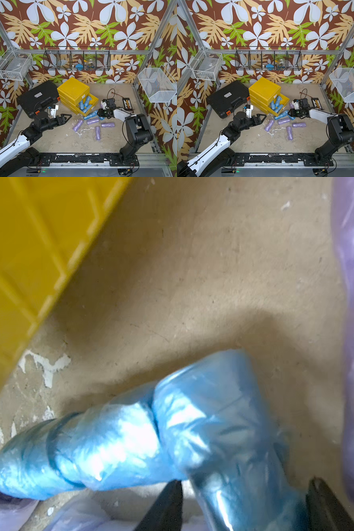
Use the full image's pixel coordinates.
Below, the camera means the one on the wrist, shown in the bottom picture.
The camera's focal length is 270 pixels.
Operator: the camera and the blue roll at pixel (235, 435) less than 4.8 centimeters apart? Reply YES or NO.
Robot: NO
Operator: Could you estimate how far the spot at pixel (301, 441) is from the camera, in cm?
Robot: Close to 10.5 centimeters.
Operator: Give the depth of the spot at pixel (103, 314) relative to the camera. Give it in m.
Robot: Approximately 0.175 meters.
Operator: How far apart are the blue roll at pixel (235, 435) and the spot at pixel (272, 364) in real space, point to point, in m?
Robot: The distance is about 0.038 meters.
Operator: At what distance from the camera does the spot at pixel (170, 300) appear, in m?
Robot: I'd say 0.145 meters.
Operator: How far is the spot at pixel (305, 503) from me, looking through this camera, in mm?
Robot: The camera is 87 millimeters from the spot at pixel (305, 503).
